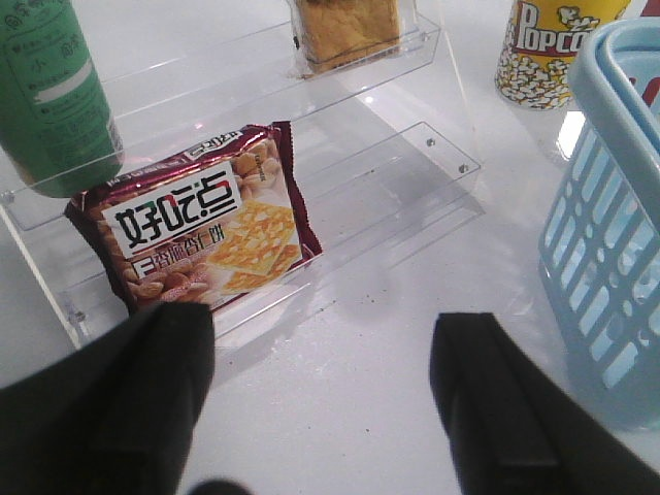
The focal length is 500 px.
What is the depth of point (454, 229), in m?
0.451
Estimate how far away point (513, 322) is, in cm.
39.3
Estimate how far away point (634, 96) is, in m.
0.265
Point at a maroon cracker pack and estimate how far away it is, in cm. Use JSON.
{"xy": [202, 226], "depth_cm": 32.5}
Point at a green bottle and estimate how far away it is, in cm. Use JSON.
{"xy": [58, 128], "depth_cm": 28.4}
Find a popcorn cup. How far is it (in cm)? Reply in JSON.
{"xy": [547, 30], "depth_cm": 49.3}
